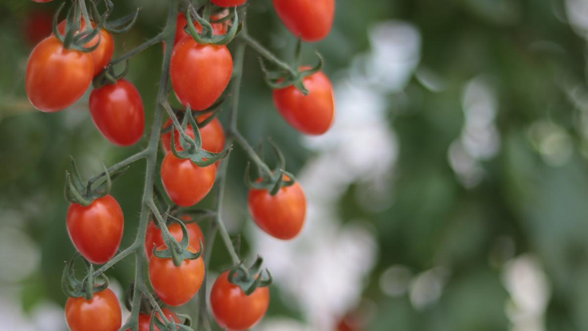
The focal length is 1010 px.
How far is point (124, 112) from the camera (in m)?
0.549
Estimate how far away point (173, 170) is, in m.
0.523
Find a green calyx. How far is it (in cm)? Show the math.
Pixel: (85, 284)
Edges: (61, 275), (107, 287)
Span in the image = √((107 − 61)² + (287 − 275)²) = 48 px
True span ≈ 2.3 cm
Depth = focal length × true span / span in the image = 1010 × 2.3 / 48 = 48.4 cm
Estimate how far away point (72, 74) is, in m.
0.503
